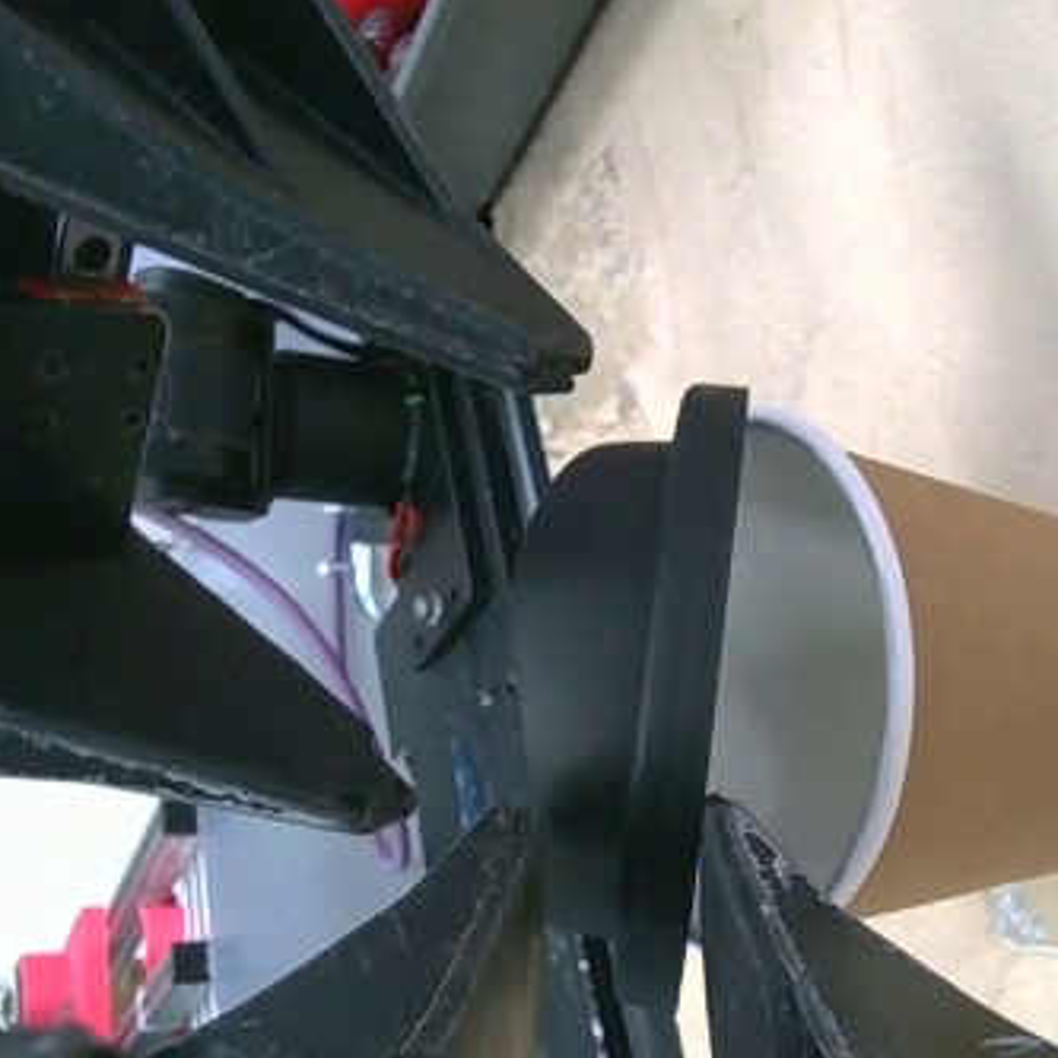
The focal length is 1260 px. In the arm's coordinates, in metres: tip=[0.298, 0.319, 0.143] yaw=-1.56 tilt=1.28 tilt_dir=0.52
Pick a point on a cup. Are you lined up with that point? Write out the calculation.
Cup: pixel (973, 694)
Where the gripper would land, going straight down: (875, 823)
Error right in the image ≈ 0.007 m
Error up in the image ≈ 0.017 m
Image right, in the arm's axes = (cos(yaw), sin(yaw)) = (cos(-1.56), sin(-1.56)) = (0.011, -1.000)
Image up, in the arm's axes = (-sin(yaw), cos(yaw)) = (1.000, 0.011)
Move = error right × image right + error up × image up = 0.007 × (0.011, -1.000) + 0.017 × (1.000, 0.011) = (0.017, -0.007) m
Target = tip + move = (0.298, 0.319) + (0.017, -0.007) = (0.315, 0.312) m
Length of the move = √(0.017² + (-0.007)²) = 0.018 m
Lined up (within 0.02 m)? 0.018 < 0.02, so yes
